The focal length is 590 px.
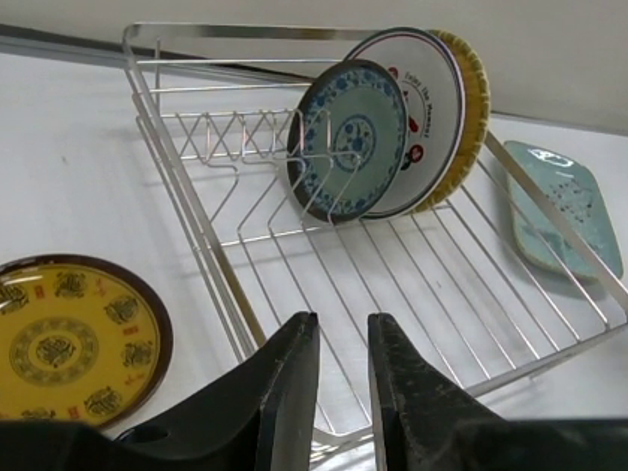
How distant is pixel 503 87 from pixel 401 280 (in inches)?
16.47

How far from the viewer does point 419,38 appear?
51.9 cm

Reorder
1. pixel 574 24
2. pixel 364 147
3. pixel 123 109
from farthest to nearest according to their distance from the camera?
pixel 574 24
pixel 123 109
pixel 364 147

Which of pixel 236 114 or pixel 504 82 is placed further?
pixel 504 82

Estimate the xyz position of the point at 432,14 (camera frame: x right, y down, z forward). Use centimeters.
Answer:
(14.7, -27.3, 72.1)

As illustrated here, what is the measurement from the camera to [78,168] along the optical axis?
543mm

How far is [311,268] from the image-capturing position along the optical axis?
53.6 cm

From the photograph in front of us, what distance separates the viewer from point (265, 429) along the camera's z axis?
0.079m

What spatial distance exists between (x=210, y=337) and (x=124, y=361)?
66 mm

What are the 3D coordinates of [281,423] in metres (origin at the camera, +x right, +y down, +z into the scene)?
(-0.005, 0.029, 0.090)

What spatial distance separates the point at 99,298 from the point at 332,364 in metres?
0.186

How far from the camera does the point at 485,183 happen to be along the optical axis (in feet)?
2.292

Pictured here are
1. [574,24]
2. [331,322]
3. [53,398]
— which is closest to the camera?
[53,398]

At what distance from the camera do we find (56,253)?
476mm

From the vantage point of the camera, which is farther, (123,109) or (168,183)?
(123,109)

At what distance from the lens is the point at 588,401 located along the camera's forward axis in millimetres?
513

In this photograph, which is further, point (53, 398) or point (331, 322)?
point (331, 322)

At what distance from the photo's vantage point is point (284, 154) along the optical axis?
0.637 metres

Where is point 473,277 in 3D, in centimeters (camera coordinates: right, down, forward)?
(16.3, 4.3, 58.4)

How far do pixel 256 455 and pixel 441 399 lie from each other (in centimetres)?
3.0

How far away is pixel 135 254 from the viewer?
495 millimetres

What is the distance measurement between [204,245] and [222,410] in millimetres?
373

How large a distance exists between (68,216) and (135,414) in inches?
7.44
